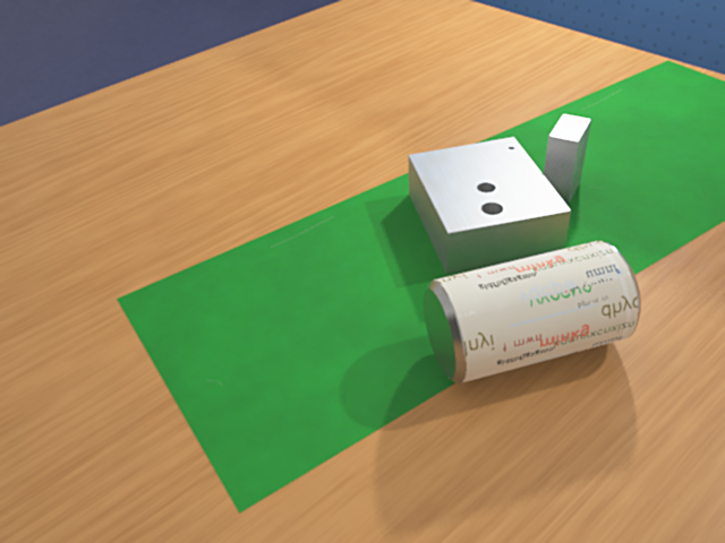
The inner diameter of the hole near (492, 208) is 1.7 cm.
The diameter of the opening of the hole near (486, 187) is 1.5 cm.
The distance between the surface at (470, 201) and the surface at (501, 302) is 13.6 cm.
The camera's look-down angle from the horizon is 41°.
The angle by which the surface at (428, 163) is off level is 0°.
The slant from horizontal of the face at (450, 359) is 90°.
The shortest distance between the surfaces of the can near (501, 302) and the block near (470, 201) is 4.6 cm.
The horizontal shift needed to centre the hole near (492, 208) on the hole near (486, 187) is 2.8 cm.
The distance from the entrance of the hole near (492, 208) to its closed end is 1.1 cm.
